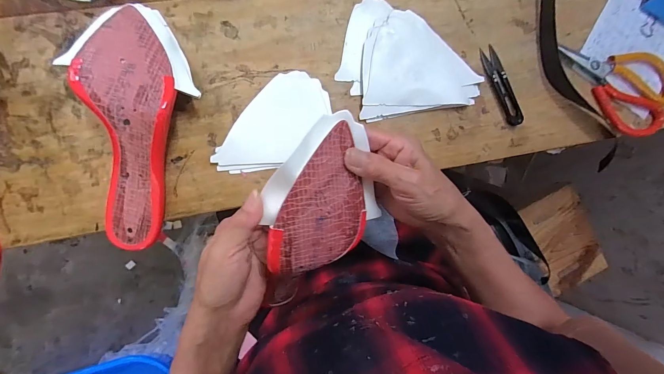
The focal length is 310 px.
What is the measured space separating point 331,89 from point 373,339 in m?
0.274

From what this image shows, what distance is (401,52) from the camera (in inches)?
14.70

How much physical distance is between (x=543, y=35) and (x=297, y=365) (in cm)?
48.0

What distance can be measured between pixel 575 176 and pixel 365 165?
0.972 meters

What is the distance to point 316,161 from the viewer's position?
0.252 meters

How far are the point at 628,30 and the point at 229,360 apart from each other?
0.653 m

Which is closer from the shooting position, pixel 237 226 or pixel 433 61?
pixel 237 226

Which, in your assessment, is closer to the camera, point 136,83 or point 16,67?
point 136,83

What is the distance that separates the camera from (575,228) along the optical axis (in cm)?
64.4

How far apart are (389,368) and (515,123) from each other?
34.4cm

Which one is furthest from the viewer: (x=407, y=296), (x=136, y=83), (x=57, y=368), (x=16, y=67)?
(x=57, y=368)

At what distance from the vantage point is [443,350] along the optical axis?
21.0cm

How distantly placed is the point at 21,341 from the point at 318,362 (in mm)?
1236

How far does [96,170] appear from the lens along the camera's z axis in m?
0.338

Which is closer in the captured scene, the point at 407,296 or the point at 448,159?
the point at 407,296

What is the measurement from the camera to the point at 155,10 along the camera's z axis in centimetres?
34.4

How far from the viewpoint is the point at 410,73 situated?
376 mm

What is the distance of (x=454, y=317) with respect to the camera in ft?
0.745

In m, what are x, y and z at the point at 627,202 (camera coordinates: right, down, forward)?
(0.755, 0.039, 0.798)

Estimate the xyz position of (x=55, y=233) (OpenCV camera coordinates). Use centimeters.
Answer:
(-29.3, 4.9, 33.1)

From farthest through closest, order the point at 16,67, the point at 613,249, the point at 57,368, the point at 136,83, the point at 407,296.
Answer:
the point at 57,368 → the point at 613,249 → the point at 16,67 → the point at 136,83 → the point at 407,296

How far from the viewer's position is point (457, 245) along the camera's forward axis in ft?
0.996

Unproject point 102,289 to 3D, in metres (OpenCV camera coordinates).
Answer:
(-0.714, 0.320, 0.971)
